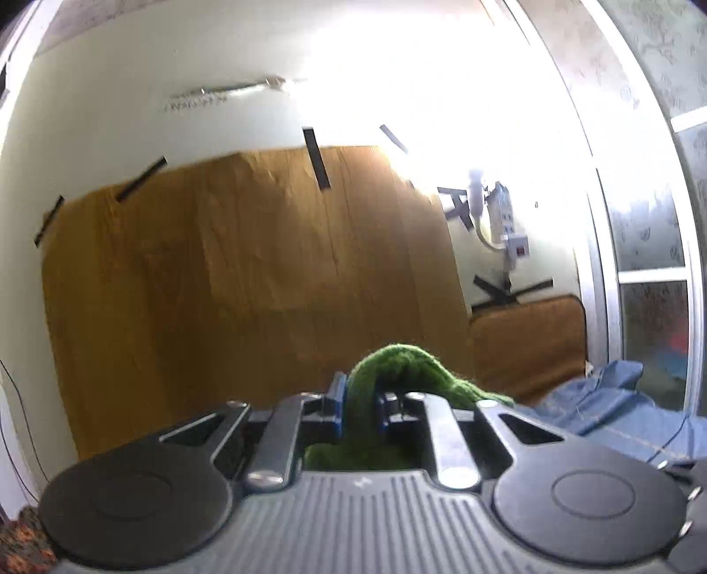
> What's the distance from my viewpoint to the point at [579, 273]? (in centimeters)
69.2 centimeters
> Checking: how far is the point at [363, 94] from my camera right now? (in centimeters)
55.6 centimeters
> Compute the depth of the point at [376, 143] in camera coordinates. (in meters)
0.568 meters
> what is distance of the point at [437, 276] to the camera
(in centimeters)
59.8 centimeters
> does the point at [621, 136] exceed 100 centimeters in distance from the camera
nope
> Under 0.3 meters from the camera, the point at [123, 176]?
nope
